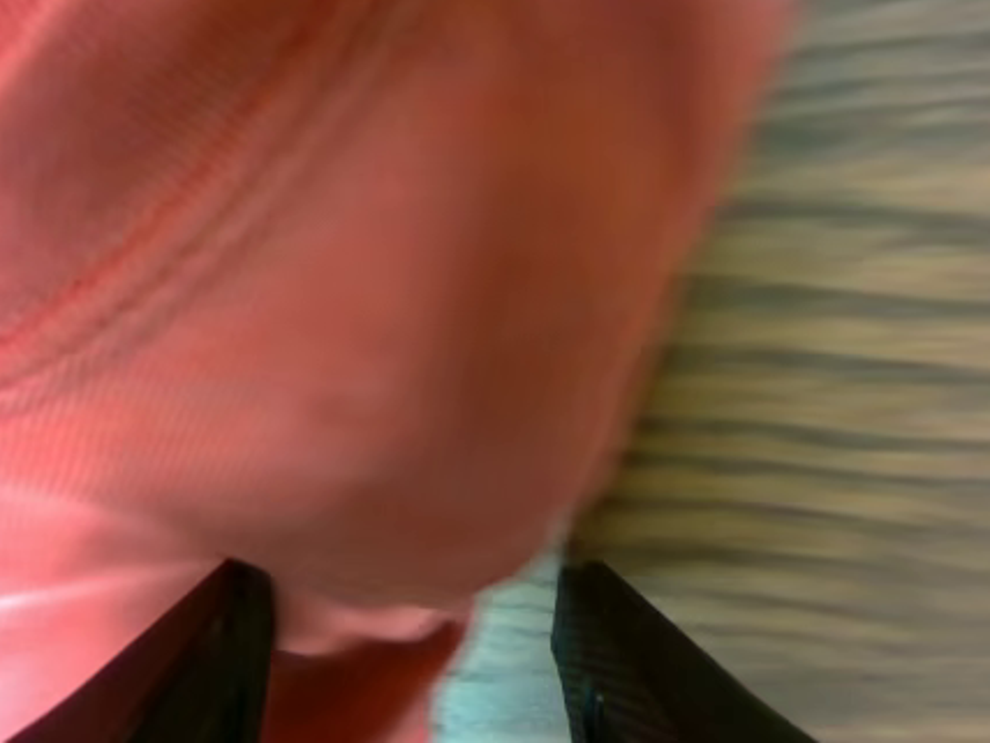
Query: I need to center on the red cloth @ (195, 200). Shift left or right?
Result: From what I can see, left.
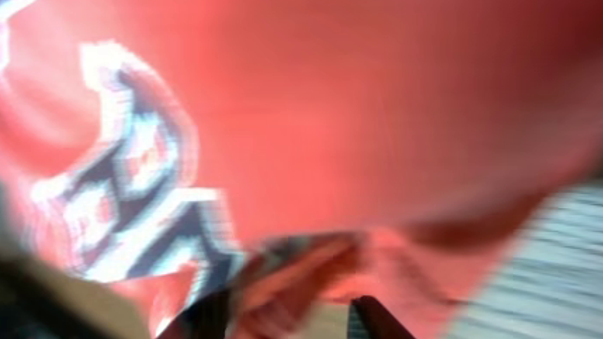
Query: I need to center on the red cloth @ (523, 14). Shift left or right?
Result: From what I can see, right.
